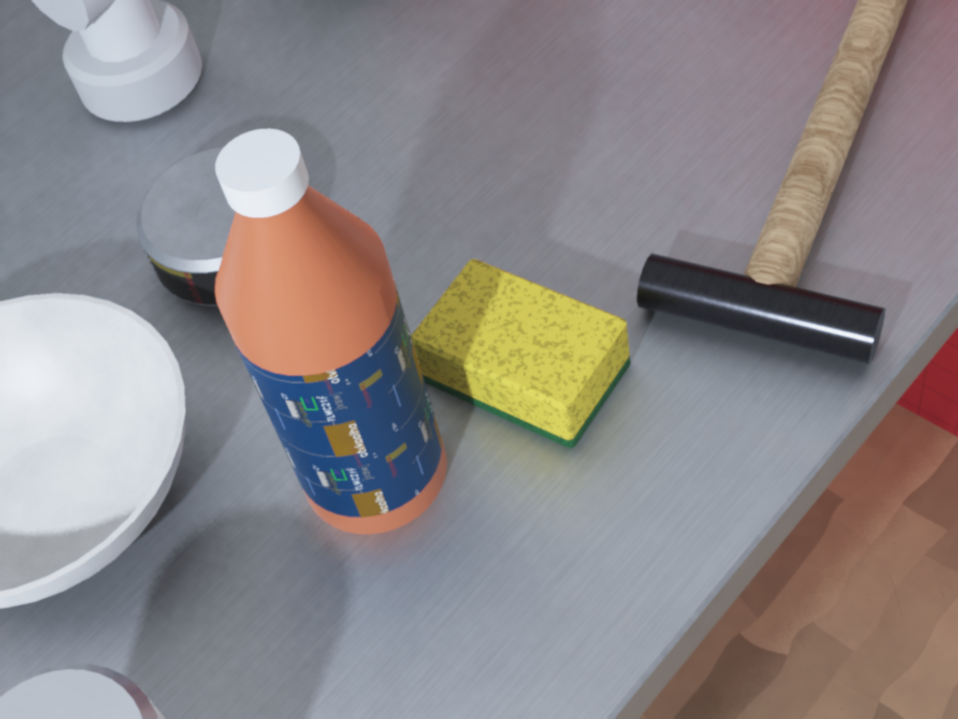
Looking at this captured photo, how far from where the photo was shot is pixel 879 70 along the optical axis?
752mm

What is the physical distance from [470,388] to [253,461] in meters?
0.108

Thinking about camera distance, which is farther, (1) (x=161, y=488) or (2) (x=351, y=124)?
(2) (x=351, y=124)

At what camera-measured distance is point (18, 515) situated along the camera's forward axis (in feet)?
2.221

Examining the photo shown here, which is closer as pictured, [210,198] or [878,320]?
[878,320]

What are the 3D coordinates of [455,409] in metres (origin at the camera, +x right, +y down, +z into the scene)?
(-0.011, 0.023, 0.682)

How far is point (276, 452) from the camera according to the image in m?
0.682

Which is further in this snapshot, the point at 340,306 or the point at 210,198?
the point at 210,198

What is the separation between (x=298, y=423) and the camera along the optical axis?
581 millimetres

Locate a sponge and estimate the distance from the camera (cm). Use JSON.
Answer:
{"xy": [522, 351], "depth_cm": 65.3}

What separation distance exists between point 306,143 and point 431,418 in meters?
0.236

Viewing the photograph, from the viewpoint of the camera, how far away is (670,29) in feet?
2.670

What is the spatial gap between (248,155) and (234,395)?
0.722 ft

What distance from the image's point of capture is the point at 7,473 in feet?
2.271

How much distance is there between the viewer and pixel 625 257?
72.1 cm

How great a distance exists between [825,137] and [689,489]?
19.8 centimetres

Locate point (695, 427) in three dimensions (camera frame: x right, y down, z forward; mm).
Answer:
(98, 31, 657)

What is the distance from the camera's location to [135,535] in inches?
24.37
